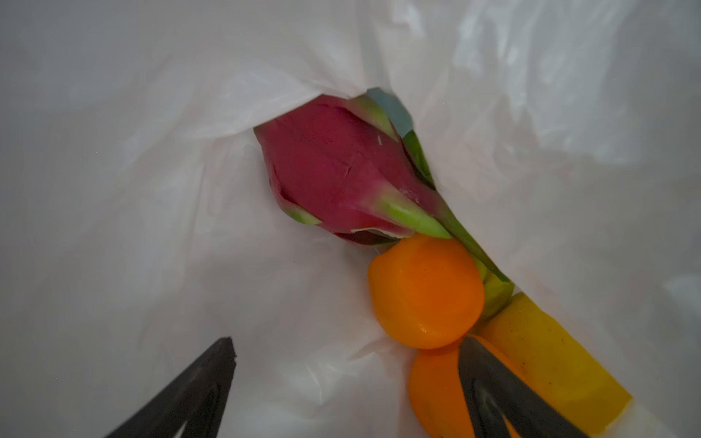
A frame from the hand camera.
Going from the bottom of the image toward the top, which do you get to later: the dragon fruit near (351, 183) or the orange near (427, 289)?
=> the dragon fruit
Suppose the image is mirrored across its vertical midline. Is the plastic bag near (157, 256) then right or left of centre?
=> right
